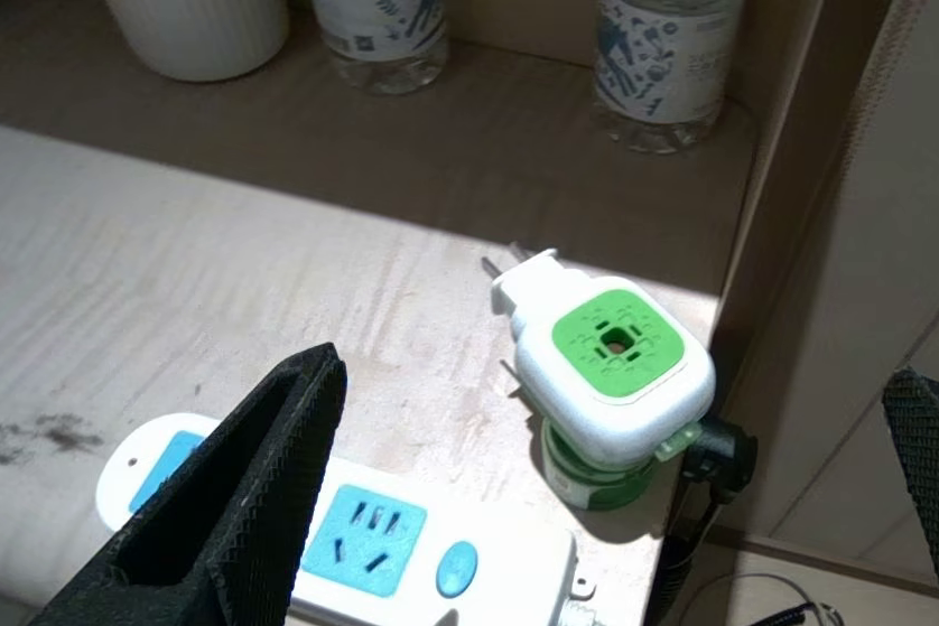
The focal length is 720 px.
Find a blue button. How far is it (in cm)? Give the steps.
Position in the image: (461, 558)
Edges: (443, 595), (469, 543)
Span in pixels = sqrt((469 - 443)^2 + (595 - 543)^2) = 58 px
Real span: about 2.0 cm
Depth = focal length * real span / span in pixels = 720 * 2.0 / 58 = 24.8 cm
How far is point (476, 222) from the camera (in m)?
0.378
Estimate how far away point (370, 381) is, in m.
0.329
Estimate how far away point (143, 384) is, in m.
0.331
